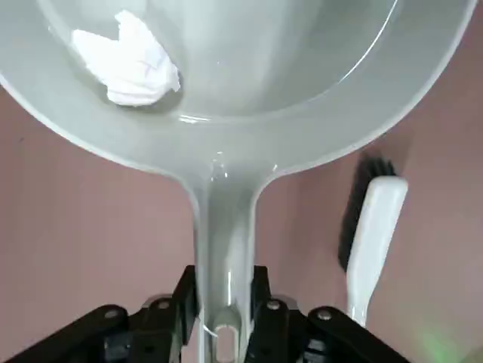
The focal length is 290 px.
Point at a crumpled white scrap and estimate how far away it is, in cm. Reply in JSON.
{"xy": [130, 61], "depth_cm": 16.4}
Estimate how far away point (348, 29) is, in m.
0.17
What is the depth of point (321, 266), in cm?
39.4
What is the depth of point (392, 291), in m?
0.41
